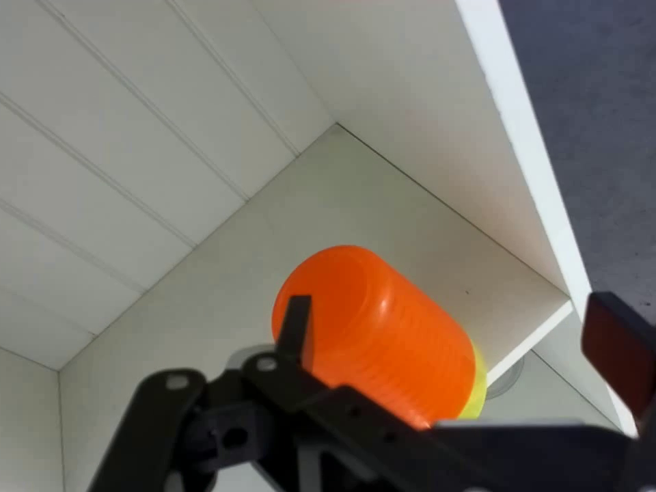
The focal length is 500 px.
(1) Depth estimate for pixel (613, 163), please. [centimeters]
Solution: 219.6 centimeters
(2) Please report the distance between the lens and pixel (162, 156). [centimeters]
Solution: 42.6 centimeters
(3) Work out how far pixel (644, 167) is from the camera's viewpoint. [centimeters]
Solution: 211.8 centimeters
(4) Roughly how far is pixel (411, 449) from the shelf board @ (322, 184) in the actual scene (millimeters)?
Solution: 365 millimeters
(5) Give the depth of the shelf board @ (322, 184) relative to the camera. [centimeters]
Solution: 43.4 centimeters
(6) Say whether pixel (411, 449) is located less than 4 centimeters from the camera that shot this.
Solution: No
